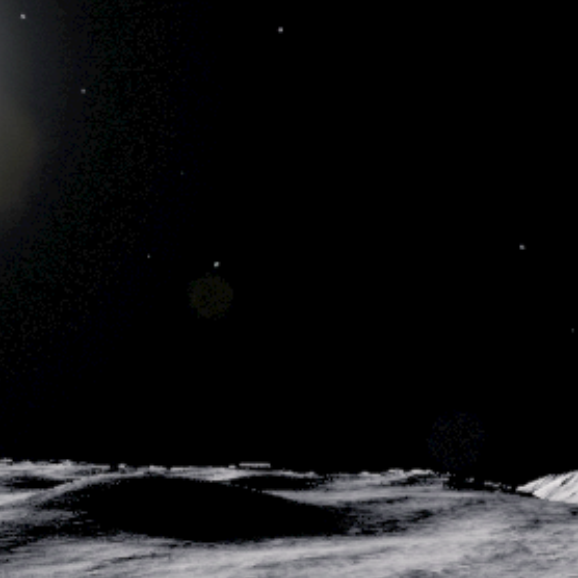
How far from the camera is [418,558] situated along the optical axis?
220 ft

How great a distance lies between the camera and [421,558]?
66.9 meters

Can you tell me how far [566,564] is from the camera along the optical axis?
2350 inches

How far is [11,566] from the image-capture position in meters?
72.6

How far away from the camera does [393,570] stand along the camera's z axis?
196 ft

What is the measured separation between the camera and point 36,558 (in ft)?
250
